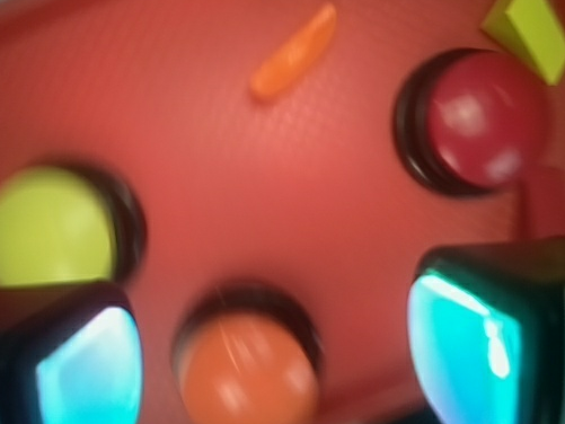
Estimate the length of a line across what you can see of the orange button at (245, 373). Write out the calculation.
Actual size: about 7.2 cm
Edge pixels: (177, 373), (315, 373)
Apparent size = 315 - 177 = 138 px
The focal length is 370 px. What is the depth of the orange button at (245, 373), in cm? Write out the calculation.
Depth = focal length * actual size / apparent size = 370 * 7.2 / 138 = 19.3 cm
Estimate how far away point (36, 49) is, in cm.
21.6
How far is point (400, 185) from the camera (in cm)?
22.7
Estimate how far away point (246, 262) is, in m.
0.224
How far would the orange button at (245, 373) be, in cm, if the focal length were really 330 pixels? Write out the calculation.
Depth = focal length * actual size / apparent size = 330 * 7.2 / 138 = 17.2 cm
